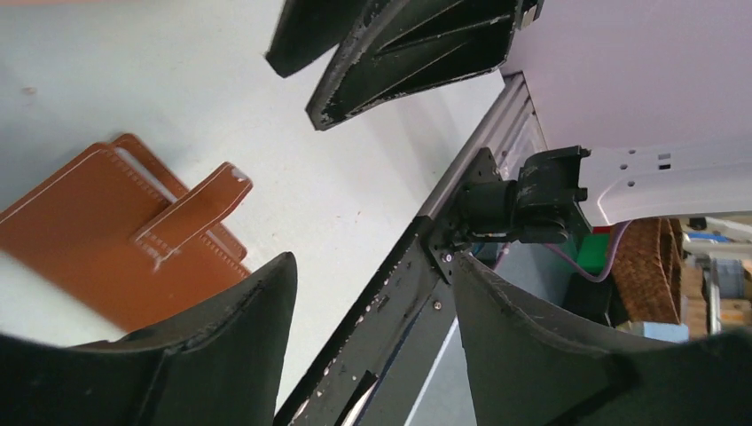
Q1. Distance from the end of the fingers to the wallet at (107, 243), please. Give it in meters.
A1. Looks like 0.134m.

